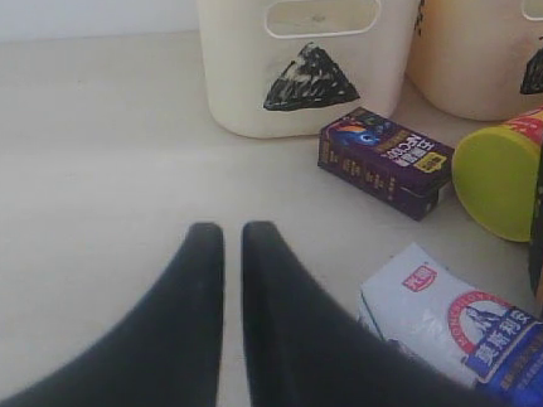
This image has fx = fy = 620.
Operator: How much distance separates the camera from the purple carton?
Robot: ~39.7 centimetres
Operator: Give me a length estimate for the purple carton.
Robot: ~9.2 centimetres
